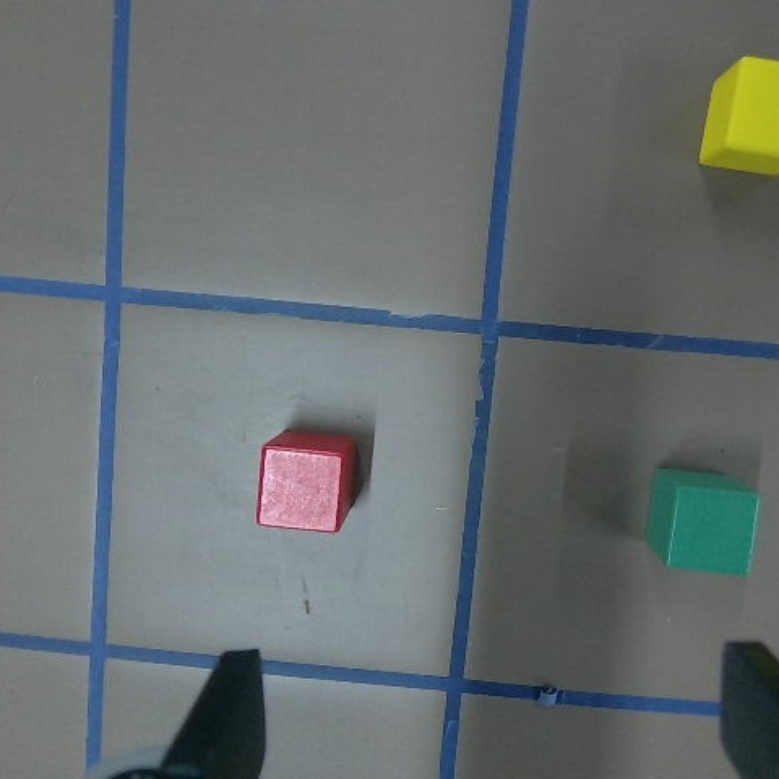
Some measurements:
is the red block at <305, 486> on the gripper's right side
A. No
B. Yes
A
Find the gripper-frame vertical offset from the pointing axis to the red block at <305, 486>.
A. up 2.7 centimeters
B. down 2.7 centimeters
B
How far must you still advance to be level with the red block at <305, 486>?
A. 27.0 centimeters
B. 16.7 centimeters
A
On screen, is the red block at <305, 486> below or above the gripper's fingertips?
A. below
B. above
B
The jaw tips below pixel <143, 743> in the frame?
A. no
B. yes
A
